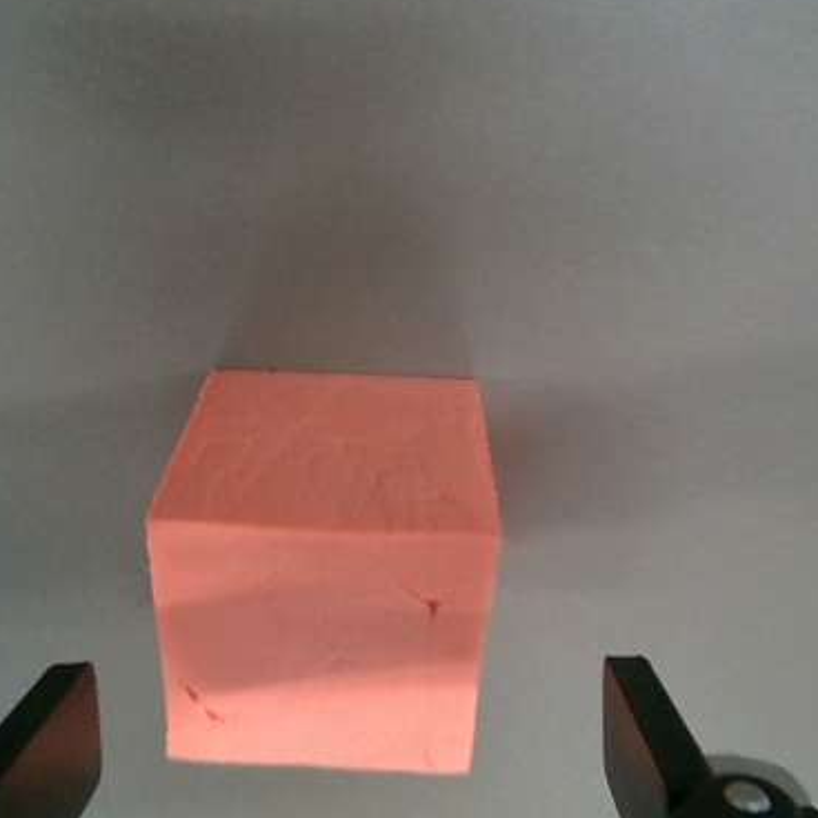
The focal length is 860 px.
the orange block width, estimated - 6.1cm
the orange block depth - 15.3cm
